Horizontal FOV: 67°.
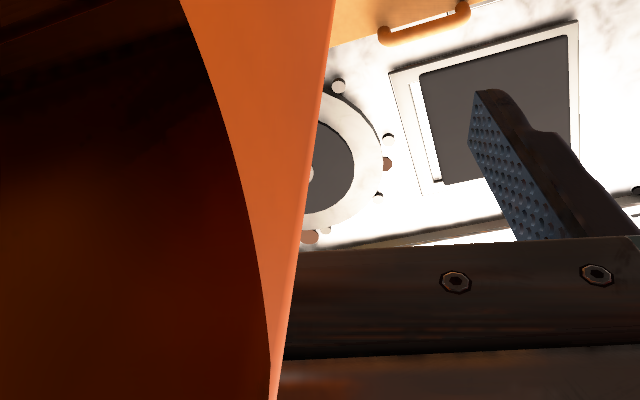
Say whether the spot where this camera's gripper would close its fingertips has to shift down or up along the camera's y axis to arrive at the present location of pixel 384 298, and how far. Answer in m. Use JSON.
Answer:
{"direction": "down", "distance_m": 0.039}

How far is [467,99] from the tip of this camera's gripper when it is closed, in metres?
0.980

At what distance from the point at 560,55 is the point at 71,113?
3.592ft

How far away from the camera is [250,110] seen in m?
0.022

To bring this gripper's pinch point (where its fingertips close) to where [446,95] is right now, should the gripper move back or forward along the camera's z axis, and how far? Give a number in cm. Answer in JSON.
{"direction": "forward", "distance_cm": 90.0}

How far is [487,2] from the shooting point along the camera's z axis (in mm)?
911

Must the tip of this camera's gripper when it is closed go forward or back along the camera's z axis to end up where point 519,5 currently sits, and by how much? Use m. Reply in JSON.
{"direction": "forward", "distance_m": 0.791}

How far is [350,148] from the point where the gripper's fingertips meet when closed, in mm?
1011

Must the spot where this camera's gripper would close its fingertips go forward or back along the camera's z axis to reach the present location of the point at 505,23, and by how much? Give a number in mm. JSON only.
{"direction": "forward", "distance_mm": 816}

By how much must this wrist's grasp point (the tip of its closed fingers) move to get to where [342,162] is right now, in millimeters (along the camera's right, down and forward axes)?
(60, -66, 1017)

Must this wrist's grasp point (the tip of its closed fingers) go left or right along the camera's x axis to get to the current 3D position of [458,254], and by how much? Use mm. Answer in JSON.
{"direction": "right", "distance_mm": 28}

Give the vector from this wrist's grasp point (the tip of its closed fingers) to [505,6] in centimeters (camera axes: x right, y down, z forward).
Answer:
(37.0, -35.6, 79.5)

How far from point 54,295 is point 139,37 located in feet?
0.179

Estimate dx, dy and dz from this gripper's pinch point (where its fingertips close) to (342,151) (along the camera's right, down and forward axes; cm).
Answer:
(5.9, -9.1, 99.6)

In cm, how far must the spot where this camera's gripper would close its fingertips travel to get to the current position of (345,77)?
95.3

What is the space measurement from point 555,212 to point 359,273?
55mm

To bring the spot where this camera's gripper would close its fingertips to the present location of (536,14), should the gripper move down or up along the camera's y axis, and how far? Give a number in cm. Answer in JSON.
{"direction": "up", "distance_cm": 34.2}

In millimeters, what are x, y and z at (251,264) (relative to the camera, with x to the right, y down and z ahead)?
(-4, 4, 30)

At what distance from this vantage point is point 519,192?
123 mm

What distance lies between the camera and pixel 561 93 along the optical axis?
103.9cm
